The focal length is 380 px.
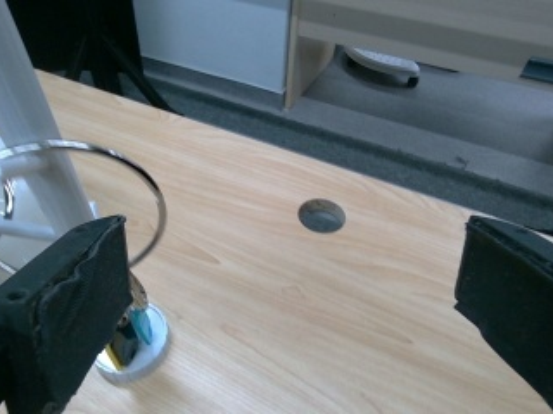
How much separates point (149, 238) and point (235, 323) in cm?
12.4

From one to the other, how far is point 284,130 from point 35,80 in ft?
4.796

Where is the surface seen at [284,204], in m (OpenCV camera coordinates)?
(0.008, -0.003, 0.404)

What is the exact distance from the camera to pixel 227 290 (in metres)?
0.325

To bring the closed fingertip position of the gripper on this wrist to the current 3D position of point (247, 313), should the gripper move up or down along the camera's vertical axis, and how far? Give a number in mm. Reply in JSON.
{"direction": "down", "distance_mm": 82}

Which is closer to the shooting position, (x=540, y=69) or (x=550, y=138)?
(x=540, y=69)

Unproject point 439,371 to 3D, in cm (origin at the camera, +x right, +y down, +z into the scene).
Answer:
(12.3, 12.5, 28.7)

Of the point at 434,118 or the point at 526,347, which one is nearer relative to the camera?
the point at 526,347

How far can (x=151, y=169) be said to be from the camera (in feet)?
1.418

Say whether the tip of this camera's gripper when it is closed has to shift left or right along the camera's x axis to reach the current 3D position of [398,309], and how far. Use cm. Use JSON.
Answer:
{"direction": "right", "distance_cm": 9.9}

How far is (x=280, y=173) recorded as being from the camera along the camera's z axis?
44.1 cm

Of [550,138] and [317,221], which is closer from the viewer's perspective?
[317,221]

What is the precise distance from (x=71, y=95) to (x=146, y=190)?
9.95 inches

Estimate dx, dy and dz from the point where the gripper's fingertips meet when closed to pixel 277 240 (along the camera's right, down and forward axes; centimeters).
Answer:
(-0.3, 2.7, 25.6)

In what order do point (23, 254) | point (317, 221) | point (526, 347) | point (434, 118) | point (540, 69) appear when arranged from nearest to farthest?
point (526, 347) < point (23, 254) < point (317, 221) < point (540, 69) < point (434, 118)

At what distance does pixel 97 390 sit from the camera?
26.2cm

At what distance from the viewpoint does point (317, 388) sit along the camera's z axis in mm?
273

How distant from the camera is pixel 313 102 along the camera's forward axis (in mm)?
1722

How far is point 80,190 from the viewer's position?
0.554 ft

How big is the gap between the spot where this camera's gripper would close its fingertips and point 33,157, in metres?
0.104

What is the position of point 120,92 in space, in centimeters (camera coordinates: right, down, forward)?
(-71.7, -52.7, 168.5)

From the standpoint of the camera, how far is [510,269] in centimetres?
7.6

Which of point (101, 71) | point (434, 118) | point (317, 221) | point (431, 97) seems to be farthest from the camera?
point (431, 97)

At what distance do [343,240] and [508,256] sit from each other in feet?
0.981

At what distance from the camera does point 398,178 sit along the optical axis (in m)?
1.385

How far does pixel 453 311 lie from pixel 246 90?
1507 millimetres

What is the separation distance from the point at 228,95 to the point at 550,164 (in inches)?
52.70
